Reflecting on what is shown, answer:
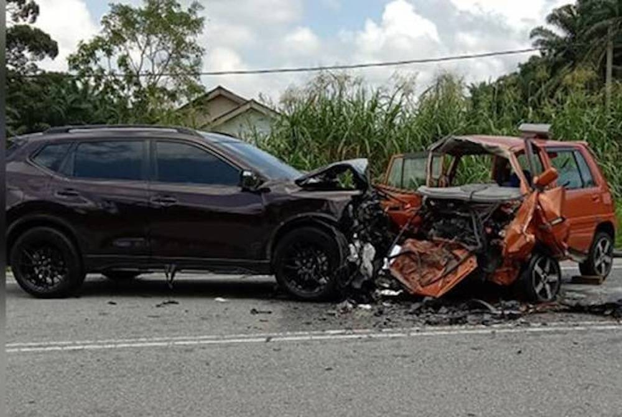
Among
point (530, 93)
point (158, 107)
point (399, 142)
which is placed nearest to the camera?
point (399, 142)

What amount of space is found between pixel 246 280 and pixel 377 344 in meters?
3.74

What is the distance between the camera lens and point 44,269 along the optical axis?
27.2 ft

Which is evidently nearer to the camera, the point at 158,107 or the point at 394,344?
the point at 394,344

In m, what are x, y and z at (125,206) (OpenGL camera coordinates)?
(-1.98, 0.02, -8.19)

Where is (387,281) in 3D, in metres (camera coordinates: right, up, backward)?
(0.78, -0.73, -7.74)

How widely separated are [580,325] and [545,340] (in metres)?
0.73

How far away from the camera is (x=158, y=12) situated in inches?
1443

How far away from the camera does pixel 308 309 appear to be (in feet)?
24.7

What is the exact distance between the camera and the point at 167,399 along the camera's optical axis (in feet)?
15.6

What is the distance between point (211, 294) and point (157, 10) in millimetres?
30667

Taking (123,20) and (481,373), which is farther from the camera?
(123,20)

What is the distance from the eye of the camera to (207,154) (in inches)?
324

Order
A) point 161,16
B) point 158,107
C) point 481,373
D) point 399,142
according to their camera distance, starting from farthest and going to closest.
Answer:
point 161,16 > point 158,107 > point 399,142 > point 481,373

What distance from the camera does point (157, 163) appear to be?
27.4 feet

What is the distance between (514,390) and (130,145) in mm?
5207

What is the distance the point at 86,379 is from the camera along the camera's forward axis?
521 cm

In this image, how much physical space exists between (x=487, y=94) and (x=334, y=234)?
11.1 m

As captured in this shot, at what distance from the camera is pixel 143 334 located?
6.53m

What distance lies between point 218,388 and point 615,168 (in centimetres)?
1402

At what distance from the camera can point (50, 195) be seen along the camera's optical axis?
8305 millimetres

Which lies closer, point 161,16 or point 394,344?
point 394,344

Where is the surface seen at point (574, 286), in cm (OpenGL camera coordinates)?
(306, -91, -889)
